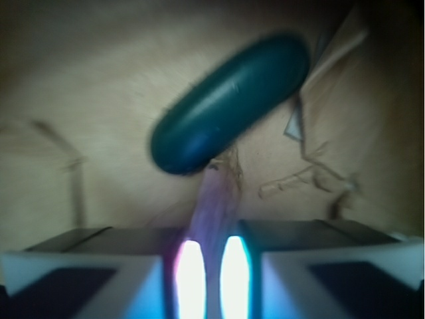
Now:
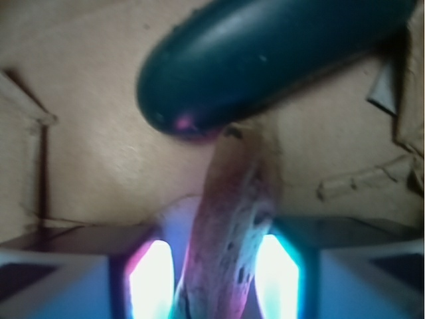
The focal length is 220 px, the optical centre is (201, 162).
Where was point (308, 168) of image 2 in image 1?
[251, 178]
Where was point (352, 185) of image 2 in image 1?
[279, 187]
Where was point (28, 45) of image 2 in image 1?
[55, 107]
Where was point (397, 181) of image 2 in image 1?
[307, 183]
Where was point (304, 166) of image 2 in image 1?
[248, 177]
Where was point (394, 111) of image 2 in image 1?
[301, 139]
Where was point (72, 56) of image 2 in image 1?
[91, 115]
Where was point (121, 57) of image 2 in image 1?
[126, 115]
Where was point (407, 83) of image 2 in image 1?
[306, 124]
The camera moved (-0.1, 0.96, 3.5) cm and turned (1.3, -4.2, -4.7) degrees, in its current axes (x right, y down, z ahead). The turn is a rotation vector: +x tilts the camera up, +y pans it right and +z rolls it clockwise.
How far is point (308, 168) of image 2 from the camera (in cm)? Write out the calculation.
Same point in image 1: (251, 178)
Lens distortion: small
With the camera's turn undone = (251, 178) rotated by (-1.3, 4.2, 4.7) degrees = (267, 188)
Parallax in x = 267 − 308 = -41 px
Pixels from centre = 267 − 201 = 66 px
Depth = (focal length × move right − pixels from centre × move ahead) ÷ parallax = (220 × (-0.1) − 66 × 3.5) ÷ (-41) = (-22 − 231) ÷ (-41) = -253 ÷ (-41) = 6.2 cm
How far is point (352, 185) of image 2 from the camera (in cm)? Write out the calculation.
Same point in image 1: (279, 187)
Lens distortion: too large to triangulate
Estimated depth ≈ 5.7 cm
